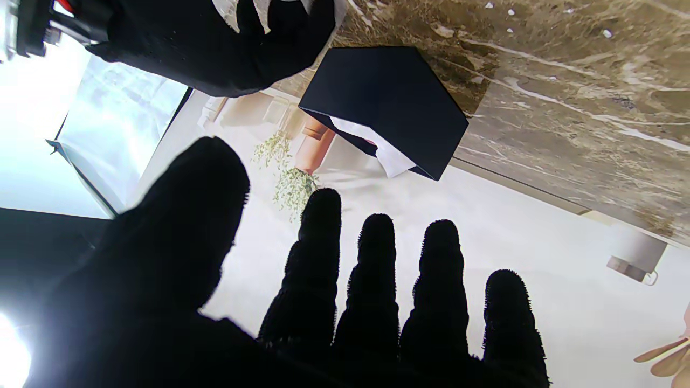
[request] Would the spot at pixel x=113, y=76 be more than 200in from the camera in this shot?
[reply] no
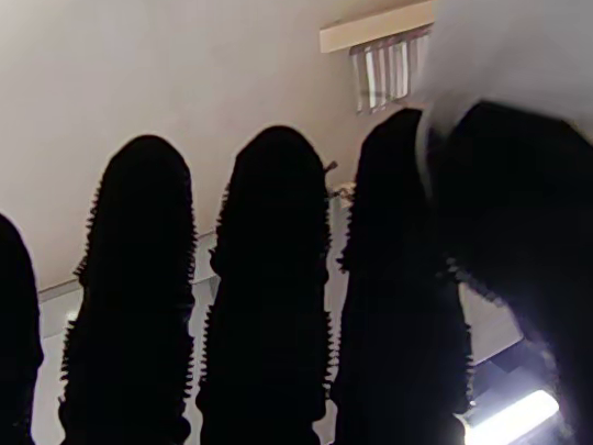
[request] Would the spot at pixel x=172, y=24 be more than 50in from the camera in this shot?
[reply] no
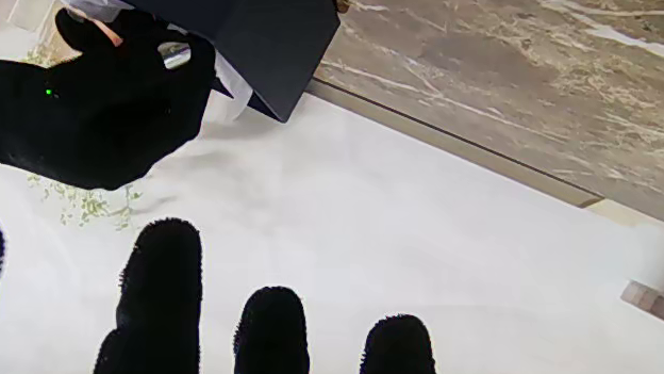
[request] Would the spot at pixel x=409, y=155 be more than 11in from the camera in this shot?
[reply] yes
